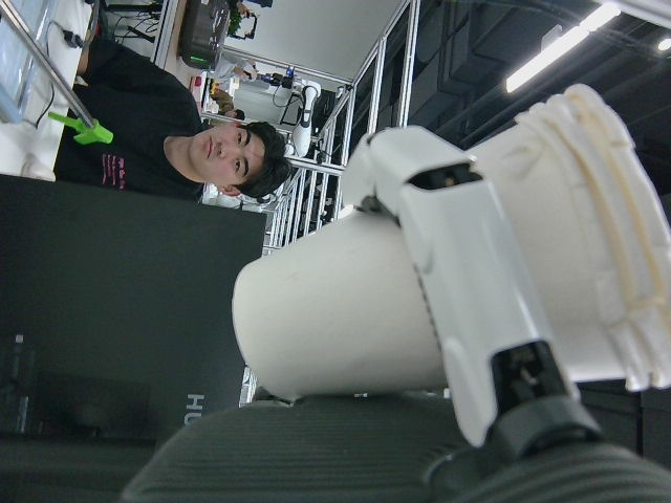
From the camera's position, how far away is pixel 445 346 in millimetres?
95

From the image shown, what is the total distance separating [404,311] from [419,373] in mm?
18

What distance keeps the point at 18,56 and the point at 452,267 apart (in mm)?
866

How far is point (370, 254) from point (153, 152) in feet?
4.050

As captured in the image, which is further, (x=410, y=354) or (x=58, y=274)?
(x=58, y=274)

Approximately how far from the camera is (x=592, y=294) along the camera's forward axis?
105 millimetres

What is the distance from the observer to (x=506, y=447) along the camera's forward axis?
0.256ft

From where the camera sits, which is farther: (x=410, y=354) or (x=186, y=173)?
(x=186, y=173)

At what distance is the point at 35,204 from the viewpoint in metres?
0.542

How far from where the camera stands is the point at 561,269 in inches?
4.21

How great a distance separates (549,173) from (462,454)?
63mm

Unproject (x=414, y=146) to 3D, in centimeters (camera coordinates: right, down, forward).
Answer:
(1.8, -2.6, 11.5)

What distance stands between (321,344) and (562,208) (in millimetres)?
67

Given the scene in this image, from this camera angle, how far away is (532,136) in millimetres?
112

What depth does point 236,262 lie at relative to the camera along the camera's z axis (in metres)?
0.561

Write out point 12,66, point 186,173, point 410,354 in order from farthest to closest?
point 186,173 → point 12,66 → point 410,354

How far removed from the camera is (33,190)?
543mm

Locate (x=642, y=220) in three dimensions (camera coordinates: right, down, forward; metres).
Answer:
(0.063, -0.007, 0.100)

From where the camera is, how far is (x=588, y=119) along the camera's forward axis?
109mm

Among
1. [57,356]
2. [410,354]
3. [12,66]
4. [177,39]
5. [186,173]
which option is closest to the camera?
[410,354]

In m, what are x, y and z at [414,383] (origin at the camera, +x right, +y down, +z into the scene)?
(0.020, 0.033, 0.127)

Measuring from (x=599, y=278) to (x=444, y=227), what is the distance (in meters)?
0.037
